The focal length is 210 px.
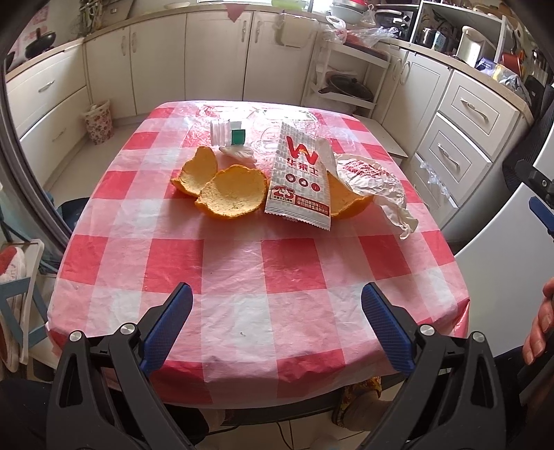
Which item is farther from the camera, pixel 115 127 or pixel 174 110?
pixel 115 127

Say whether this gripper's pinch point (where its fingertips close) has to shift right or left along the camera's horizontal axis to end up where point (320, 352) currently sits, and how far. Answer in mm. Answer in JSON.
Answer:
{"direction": "right", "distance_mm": 36}

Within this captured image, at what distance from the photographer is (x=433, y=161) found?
656mm

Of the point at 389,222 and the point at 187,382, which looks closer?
the point at 187,382

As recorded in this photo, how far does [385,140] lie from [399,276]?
2.870 feet

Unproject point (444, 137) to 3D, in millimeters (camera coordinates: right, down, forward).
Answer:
(651, -335, 574)

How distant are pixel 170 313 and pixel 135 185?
0.21m

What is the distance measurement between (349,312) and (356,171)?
15.2cm

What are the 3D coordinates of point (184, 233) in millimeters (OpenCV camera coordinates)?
(-90, 9, 197)

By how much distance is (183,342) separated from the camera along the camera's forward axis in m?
0.13

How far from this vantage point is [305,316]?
163 mm

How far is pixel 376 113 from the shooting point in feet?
3.29

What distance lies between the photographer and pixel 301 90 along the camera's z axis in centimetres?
111.6

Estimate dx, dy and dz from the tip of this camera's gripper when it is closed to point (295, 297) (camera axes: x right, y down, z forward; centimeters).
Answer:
(1.7, 2.7, 4.2)

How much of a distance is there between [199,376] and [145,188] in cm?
21.5

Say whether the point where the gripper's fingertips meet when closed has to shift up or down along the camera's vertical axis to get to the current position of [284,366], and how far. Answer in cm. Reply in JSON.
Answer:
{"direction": "down", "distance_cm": 7.0}

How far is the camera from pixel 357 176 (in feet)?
0.73

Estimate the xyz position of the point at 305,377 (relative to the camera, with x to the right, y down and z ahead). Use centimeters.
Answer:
(2.3, 11.8, 13.3)

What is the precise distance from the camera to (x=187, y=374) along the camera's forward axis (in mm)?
118

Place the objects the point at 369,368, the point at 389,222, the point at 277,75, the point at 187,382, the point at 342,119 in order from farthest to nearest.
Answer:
the point at 277,75
the point at 342,119
the point at 389,222
the point at 369,368
the point at 187,382

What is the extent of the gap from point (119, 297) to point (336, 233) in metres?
0.23

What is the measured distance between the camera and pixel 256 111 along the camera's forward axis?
39.9cm

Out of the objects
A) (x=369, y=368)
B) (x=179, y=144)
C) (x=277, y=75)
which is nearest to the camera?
(x=369, y=368)

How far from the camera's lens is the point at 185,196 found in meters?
0.23

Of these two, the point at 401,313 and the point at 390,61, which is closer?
the point at 401,313

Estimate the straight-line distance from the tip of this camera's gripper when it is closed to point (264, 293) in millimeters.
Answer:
49

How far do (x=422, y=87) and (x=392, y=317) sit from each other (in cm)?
104.0
